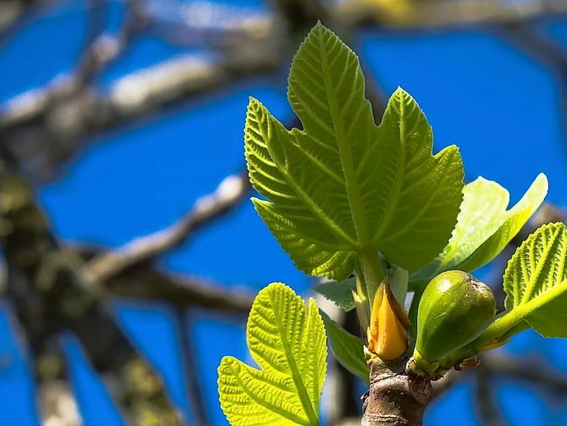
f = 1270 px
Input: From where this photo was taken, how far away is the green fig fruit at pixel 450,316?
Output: 8.1 inches.
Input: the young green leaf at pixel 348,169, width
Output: 1.6 inches.
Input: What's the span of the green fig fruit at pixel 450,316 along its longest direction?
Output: 0.7 inches.
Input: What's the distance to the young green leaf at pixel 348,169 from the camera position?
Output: 8.3 inches.
